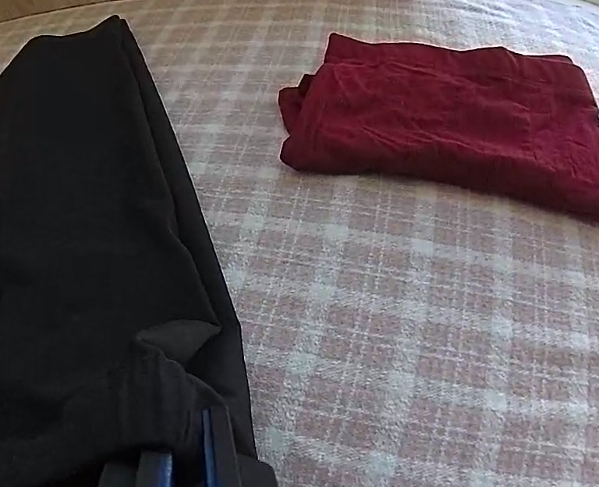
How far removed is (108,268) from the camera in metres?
0.25

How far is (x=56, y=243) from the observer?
260mm

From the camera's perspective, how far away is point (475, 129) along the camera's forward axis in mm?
284

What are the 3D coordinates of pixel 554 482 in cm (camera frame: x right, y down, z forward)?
(12.6, 10.4, 18.2)

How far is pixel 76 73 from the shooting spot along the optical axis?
36.4 cm

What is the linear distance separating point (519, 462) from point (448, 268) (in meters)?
0.11

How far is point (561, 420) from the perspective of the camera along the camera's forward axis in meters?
0.20

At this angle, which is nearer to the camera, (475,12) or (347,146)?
(347,146)

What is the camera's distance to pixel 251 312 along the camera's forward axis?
24.0 cm

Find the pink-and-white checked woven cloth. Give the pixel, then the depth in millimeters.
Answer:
[459,382], 214 millimeters

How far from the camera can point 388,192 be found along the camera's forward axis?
0.28 metres

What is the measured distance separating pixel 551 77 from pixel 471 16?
0.508ft

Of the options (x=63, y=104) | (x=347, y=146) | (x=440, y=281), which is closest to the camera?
(x=440, y=281)

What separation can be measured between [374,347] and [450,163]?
0.398 ft

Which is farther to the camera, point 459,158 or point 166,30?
point 166,30

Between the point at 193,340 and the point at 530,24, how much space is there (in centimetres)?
44.4

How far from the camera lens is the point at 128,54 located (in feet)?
1.24

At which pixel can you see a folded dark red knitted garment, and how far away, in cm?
(459, 136), 28.0 cm

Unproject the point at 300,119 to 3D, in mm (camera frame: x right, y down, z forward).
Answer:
(3, -78, 295)
